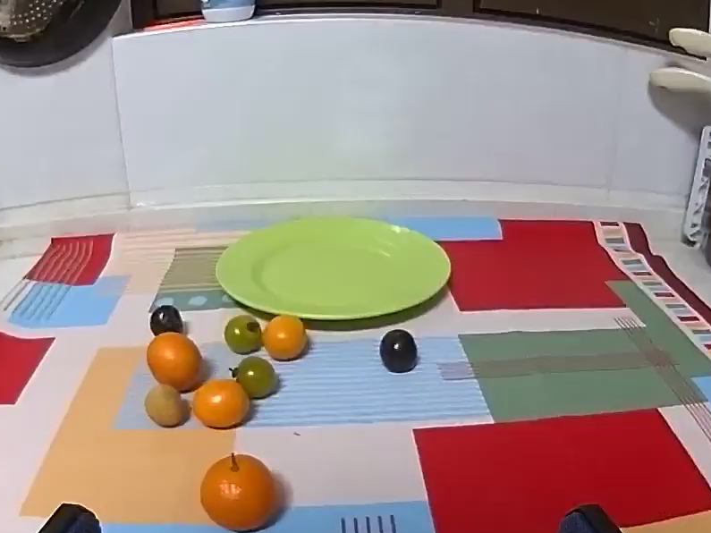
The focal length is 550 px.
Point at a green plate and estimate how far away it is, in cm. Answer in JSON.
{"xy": [314, 266], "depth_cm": 53.6}
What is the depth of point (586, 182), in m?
0.61
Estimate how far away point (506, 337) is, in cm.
43.4
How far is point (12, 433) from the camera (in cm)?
33.9
